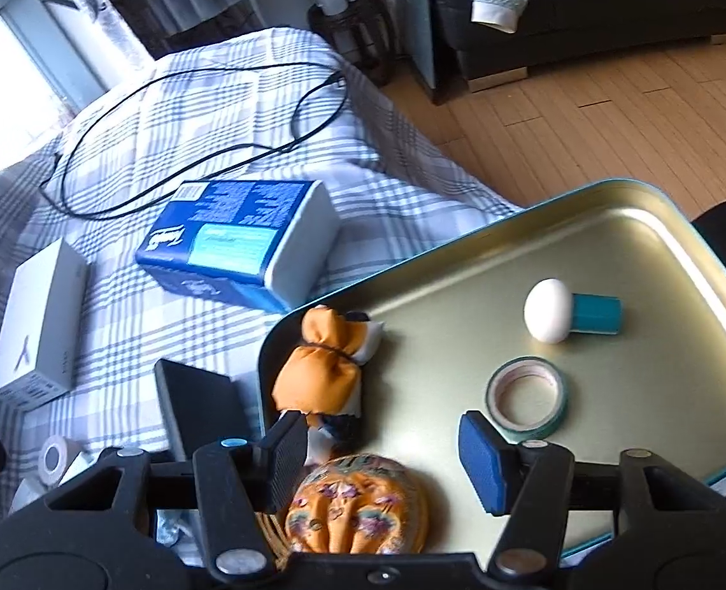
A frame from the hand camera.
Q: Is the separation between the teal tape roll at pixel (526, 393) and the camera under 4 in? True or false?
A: false
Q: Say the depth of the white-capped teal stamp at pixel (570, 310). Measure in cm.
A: roughly 25.3 cm
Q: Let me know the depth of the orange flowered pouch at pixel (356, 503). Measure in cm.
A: roughly 22.8 cm
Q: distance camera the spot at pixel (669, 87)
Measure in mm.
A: roughly 908 mm
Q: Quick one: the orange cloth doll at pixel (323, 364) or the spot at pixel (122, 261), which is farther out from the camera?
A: the spot at pixel (122, 261)
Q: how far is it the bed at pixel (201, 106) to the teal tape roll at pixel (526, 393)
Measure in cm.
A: roughly 56.7 cm
